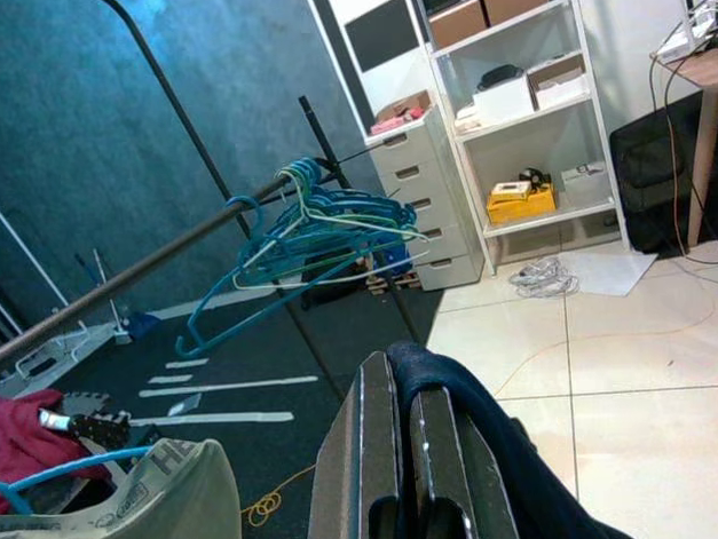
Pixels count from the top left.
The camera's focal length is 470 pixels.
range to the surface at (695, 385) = 1.2 meters
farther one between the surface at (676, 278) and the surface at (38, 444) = the surface at (676, 278)
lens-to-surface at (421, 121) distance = 1.8 meters
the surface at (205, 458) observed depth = 0.4 meters
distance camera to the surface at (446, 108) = 1.9 meters
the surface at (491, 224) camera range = 2.0 meters
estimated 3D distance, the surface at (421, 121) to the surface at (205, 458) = 1.6 meters
